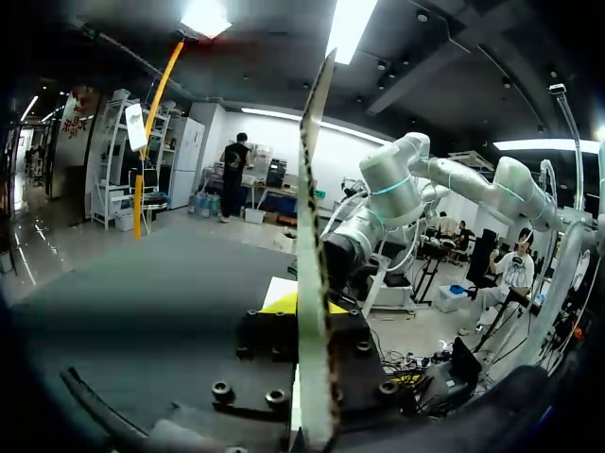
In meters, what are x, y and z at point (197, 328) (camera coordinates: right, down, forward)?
(-0.175, 0.176, 0.258)

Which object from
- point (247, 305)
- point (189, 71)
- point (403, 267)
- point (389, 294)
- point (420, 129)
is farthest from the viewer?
point (420, 129)

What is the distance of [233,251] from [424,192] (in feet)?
4.344

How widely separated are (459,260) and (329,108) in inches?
217.30

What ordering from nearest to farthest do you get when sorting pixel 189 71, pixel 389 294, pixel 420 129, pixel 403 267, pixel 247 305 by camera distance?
1. pixel 247 305
2. pixel 389 294
3. pixel 403 267
4. pixel 189 71
5. pixel 420 129

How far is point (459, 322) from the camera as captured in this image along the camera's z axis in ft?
5.072

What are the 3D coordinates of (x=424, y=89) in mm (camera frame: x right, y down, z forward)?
(2176, -2392, 2514)

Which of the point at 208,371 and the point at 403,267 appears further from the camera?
the point at 403,267

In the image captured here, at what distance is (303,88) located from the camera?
12.815 feet

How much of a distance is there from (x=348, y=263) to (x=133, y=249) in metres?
0.563

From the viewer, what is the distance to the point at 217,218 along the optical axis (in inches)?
144.25

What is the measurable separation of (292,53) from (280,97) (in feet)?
5.468

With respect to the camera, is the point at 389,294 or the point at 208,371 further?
the point at 389,294

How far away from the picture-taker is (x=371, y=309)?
5.687 ft

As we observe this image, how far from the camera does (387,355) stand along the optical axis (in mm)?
1123

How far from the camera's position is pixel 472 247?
444.4cm

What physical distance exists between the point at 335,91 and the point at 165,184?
410.1 cm

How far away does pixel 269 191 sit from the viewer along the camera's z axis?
4.405 meters

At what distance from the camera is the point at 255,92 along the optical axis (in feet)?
13.417

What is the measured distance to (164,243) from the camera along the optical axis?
0.510 meters

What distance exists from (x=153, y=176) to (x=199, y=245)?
4.875ft

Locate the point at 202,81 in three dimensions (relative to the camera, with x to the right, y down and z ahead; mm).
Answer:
(-2466, -3411, 3503)

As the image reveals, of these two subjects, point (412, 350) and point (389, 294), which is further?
point (389, 294)
